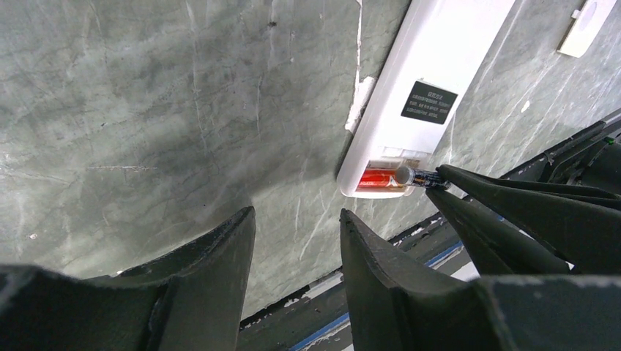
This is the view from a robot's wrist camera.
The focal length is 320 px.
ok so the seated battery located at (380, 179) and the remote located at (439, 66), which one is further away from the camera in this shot seated battery
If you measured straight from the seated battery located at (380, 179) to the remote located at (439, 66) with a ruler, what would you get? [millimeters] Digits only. 63
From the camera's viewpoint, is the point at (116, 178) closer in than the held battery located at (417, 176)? Yes
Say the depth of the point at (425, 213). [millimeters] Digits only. 253
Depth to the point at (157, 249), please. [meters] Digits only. 0.139
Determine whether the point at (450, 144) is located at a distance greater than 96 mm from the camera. Yes
